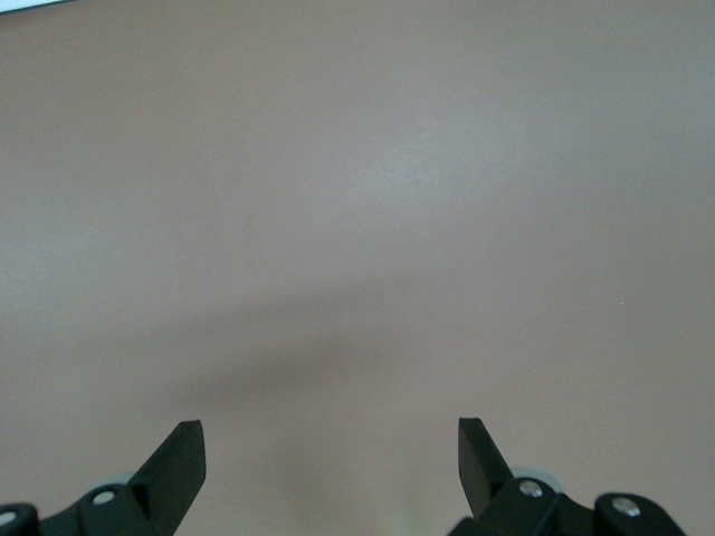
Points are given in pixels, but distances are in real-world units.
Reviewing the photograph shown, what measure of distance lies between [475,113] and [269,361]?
0.478 meters

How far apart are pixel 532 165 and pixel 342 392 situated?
443 millimetres

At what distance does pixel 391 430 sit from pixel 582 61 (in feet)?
2.009

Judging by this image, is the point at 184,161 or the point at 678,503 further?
the point at 678,503

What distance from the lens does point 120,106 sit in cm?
61.9

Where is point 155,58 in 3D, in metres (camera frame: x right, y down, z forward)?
(-0.291, -0.301, 0.610)

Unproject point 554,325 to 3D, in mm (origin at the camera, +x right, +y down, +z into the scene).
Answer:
(295, 85, 654)

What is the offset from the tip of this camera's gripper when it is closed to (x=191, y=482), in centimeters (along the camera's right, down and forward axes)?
(-4.5, 1.1, -2.1)

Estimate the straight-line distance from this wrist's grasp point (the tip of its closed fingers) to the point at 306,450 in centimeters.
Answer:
57.1

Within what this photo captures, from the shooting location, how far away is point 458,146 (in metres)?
0.623

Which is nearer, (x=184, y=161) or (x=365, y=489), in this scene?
(x=184, y=161)

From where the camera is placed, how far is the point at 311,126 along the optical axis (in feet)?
2.038

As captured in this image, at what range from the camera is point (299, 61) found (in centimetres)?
60.9

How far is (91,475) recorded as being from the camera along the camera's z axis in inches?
27.21

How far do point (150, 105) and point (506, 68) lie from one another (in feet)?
1.681

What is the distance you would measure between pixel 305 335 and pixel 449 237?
10.33 inches

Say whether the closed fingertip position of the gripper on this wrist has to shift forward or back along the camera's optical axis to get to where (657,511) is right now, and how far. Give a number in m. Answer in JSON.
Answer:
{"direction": "back", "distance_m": 0.070}

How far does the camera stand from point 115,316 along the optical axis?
0.659 m

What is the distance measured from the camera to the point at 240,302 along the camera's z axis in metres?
0.655

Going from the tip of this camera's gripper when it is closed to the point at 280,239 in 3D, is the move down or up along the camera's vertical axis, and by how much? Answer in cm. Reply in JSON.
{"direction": "up", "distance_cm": 10.5}

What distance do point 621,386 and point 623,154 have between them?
35.3 cm

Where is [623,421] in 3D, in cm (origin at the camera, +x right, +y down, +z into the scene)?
(41.4, 23.9, 67.2)

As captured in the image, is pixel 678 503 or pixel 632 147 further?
pixel 678 503

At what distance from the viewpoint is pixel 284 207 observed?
0.636 metres

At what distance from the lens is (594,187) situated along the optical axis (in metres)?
0.628
